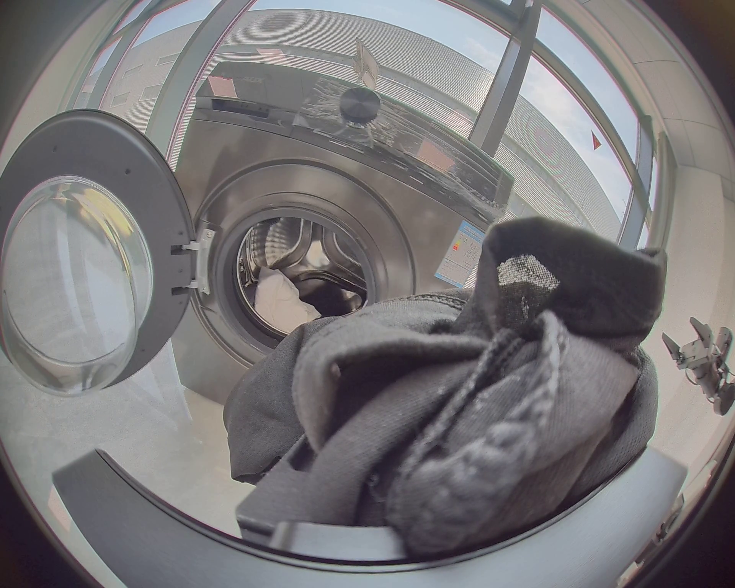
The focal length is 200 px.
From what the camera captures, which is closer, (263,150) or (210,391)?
(263,150)

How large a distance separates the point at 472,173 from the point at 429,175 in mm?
82

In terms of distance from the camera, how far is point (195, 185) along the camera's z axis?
0.250m

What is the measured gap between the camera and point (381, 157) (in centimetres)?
25.7

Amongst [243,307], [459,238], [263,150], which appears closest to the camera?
[263,150]

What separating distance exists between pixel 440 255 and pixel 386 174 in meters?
0.159

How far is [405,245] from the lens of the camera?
319 millimetres

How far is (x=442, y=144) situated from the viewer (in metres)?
0.260

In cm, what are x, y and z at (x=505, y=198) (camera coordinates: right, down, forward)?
(24.8, -16.9, 29.5)

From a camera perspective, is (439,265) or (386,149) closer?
(386,149)

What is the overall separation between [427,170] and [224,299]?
1.441 ft

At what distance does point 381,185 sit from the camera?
278 mm

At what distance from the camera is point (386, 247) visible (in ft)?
1.049

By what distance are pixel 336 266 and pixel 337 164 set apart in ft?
1.217

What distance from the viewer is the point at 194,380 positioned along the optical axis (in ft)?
1.329

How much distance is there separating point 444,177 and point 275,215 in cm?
27.2

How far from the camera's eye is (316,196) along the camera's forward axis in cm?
28.2

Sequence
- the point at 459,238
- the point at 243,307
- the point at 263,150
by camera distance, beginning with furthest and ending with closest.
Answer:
the point at 243,307 → the point at 459,238 → the point at 263,150

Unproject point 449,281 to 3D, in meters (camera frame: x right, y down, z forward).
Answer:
(0.149, -0.019, 0.349)

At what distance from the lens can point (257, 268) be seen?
588mm

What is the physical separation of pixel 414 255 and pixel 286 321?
0.380 m

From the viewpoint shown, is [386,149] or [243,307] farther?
[243,307]

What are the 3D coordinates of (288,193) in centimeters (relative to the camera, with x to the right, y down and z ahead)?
(-12.1, -15.2, 27.6)
